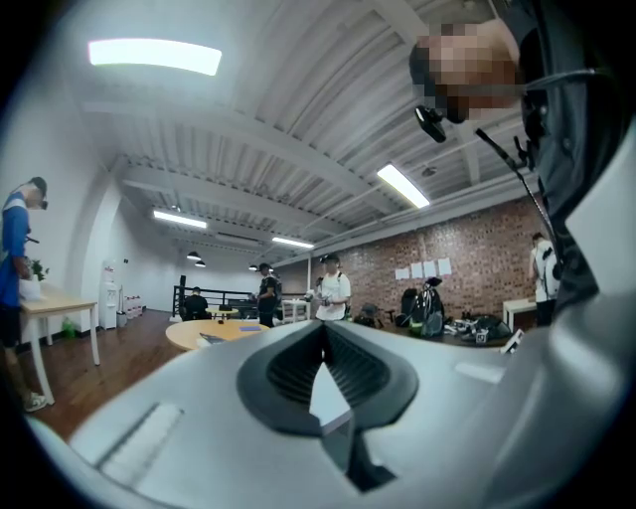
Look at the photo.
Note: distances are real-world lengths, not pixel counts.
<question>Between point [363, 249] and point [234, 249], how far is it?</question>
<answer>386 centimeters</answer>
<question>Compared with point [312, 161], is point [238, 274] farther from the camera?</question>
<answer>Yes</answer>
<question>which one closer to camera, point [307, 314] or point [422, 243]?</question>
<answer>Point [422, 243]</answer>
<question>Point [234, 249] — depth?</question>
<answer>439 centimeters</answer>
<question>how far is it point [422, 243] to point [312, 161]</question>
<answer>246 centimeters</answer>
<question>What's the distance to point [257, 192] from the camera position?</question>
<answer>259 centimeters</answer>
